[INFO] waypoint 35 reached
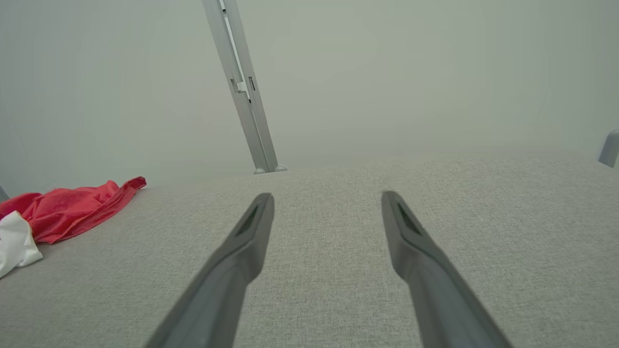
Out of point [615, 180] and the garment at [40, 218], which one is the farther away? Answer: The garment at [40, 218], it's more distant.
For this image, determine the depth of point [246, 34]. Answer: About 66.4 cm.
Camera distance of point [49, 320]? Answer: 26.8 cm.
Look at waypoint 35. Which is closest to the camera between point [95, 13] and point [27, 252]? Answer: Point [27, 252], by the look of it.
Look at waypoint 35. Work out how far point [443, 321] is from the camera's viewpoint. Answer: About 6.0 cm.
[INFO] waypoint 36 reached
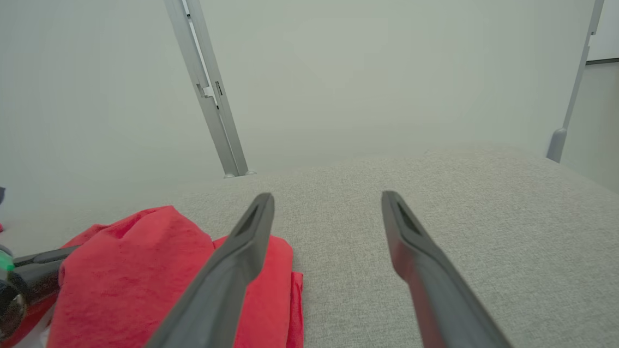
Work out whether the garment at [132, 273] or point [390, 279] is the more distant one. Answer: That's point [390, 279].
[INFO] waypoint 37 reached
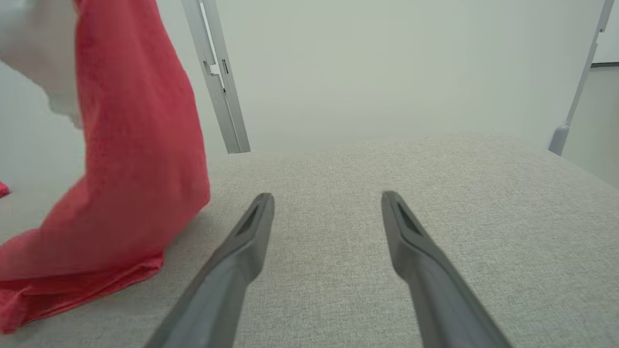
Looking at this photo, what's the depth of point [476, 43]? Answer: Roughly 67.9 cm from the viewpoint.
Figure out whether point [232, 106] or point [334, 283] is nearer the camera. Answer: point [334, 283]
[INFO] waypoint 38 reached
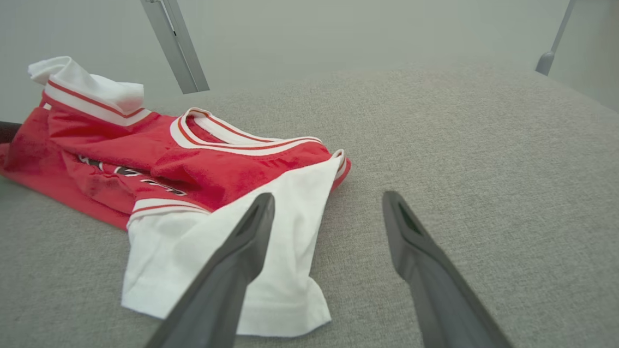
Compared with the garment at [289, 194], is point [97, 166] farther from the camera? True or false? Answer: True
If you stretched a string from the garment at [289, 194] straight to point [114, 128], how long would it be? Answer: Close to 19.6 cm.
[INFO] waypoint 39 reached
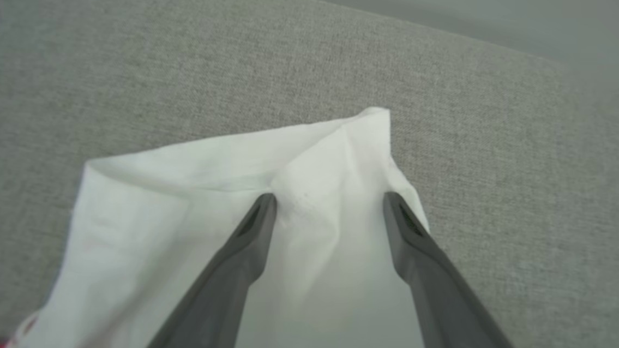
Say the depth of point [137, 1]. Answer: 13.5 cm, roughly.
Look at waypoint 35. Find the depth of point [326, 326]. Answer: 21.5 cm, roughly.
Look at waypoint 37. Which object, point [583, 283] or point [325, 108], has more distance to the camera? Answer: Probably point [325, 108].
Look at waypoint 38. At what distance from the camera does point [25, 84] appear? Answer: Roughly 68.3 cm.
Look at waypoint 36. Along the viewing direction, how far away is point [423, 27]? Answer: 65.5 cm or so.
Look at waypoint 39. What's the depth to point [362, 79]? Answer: Maybe 13.4 cm.
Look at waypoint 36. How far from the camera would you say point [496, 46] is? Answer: Close to 67.4 cm.
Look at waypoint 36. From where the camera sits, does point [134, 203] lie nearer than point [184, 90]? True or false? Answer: True
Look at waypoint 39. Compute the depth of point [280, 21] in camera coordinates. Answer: Estimated at 14.1 cm.
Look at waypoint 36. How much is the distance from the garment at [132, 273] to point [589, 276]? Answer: They're about 37.4 cm apart.
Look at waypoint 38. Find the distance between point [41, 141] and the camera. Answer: I'd estimate 24.9 cm.
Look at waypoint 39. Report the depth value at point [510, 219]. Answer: I'd say 12.1 cm.
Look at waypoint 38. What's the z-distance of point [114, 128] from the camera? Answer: About 25.5 cm from the camera.
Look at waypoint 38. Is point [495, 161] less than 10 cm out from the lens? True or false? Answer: False
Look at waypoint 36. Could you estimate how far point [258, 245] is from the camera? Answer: About 8.7 cm.
